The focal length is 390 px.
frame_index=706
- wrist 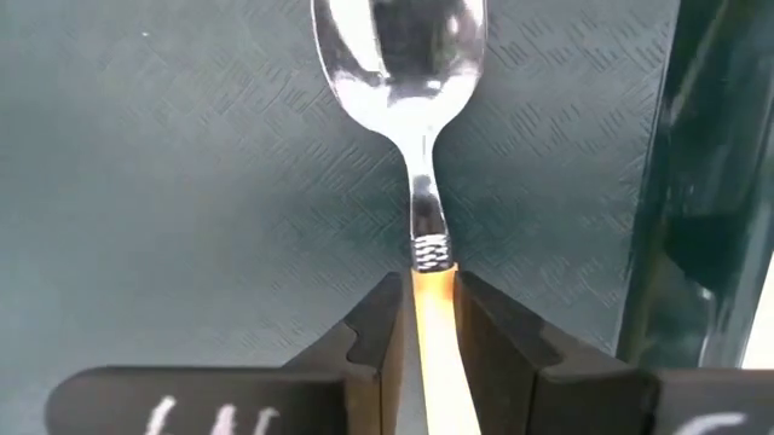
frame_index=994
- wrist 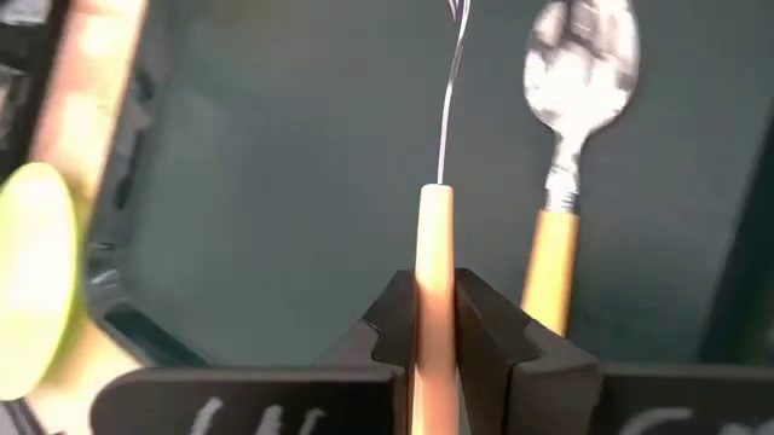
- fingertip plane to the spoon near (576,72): 7.2 cm
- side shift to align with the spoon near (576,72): Right: 6.6 cm
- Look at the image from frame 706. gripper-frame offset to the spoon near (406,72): Left: 0.6 cm, then up: 5.6 cm, then back: 0.0 cm
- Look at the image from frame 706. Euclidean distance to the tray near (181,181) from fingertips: 7.5 cm
